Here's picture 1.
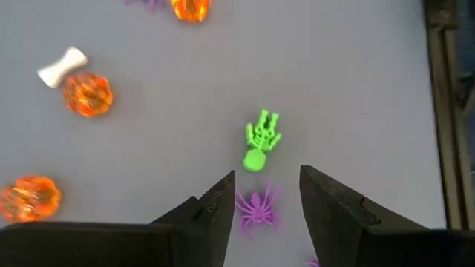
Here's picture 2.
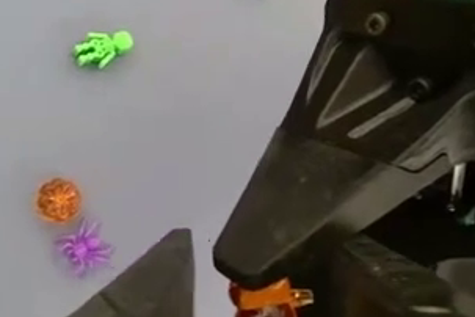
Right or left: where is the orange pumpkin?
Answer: left
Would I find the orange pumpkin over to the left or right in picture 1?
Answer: left
